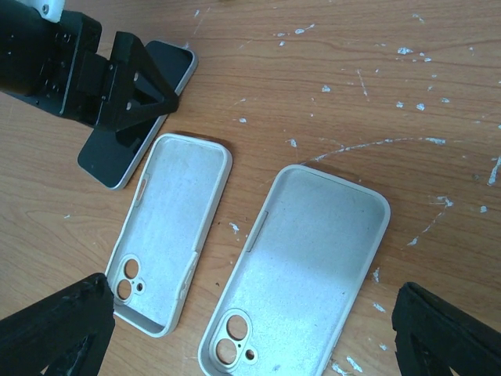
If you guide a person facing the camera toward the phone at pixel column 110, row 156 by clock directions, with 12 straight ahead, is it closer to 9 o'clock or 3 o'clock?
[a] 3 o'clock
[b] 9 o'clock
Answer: a
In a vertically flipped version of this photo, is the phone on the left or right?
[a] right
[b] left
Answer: b
